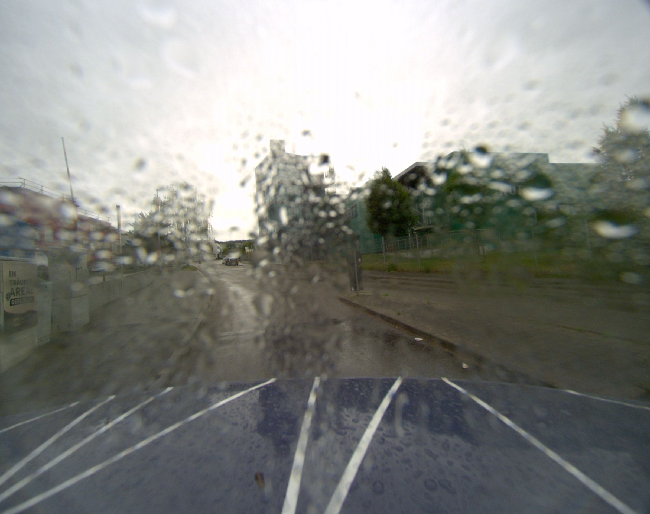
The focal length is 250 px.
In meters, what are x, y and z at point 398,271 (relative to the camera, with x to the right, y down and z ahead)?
(4.50, 0.88, 15.42)

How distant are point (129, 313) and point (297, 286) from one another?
270 inches

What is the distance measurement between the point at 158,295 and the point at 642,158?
69.2 feet

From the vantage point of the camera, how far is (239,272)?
84.5ft

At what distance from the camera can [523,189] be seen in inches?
729

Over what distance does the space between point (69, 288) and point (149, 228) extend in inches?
1415

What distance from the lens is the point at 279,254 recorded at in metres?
37.0

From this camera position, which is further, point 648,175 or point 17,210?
point 17,210

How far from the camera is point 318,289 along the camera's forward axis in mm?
10736

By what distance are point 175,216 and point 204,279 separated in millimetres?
27881

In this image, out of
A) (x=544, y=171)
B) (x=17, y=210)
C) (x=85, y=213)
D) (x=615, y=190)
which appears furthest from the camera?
(x=85, y=213)

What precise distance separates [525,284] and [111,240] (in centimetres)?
5822

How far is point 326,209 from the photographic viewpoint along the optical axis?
27502 mm

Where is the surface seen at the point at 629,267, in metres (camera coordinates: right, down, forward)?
(11.07, 0.39, 9.31)

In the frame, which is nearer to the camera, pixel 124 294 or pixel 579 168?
pixel 124 294

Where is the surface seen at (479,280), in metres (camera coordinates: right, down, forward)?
(6.80, 1.04, 11.09)

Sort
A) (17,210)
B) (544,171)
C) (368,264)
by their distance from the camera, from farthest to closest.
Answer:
1. (17,210)
2. (544,171)
3. (368,264)

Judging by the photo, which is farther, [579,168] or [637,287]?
[579,168]

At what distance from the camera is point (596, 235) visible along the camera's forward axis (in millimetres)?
10786

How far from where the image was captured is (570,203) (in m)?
19.6

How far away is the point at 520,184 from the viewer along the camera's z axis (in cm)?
1848

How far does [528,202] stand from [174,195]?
4144cm

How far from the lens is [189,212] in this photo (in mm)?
36450
